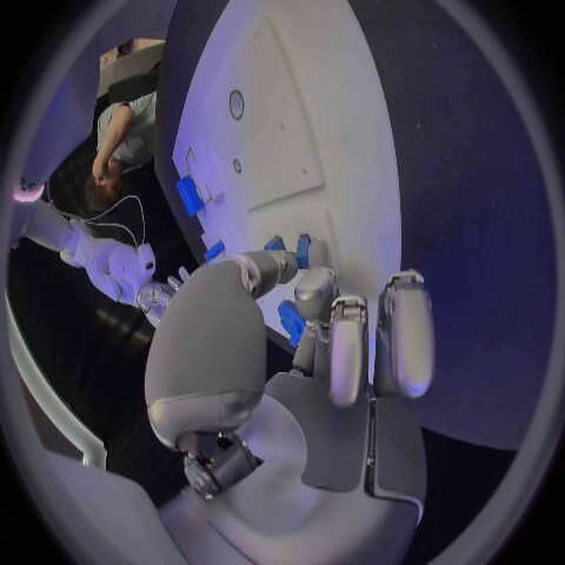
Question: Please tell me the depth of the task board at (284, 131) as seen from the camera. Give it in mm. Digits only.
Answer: 96

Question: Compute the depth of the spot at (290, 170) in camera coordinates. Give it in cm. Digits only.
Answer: 11

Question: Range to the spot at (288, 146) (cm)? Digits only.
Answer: 10

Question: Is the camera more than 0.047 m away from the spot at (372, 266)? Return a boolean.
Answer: True

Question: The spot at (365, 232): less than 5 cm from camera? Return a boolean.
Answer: False

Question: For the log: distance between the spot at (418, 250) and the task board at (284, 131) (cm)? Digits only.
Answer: 11

